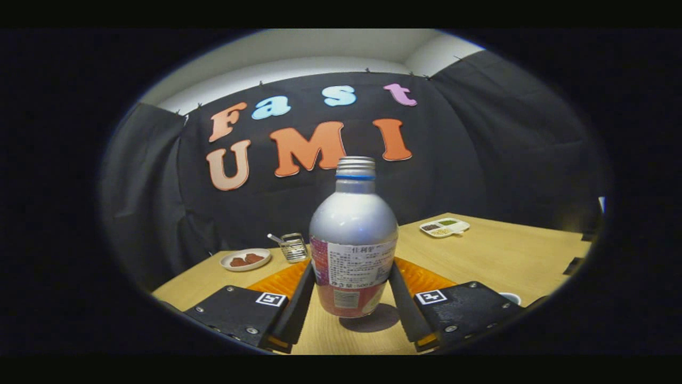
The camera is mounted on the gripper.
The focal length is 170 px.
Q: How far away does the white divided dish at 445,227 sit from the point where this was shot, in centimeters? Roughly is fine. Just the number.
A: 60
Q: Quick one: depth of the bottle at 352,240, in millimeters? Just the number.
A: 103
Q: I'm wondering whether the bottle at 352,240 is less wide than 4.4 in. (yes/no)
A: yes
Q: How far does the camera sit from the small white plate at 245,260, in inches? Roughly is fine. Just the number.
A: 24
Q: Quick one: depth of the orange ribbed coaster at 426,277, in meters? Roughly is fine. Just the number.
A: 0.10
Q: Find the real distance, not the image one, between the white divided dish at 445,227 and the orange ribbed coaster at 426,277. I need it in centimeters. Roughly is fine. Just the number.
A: 61
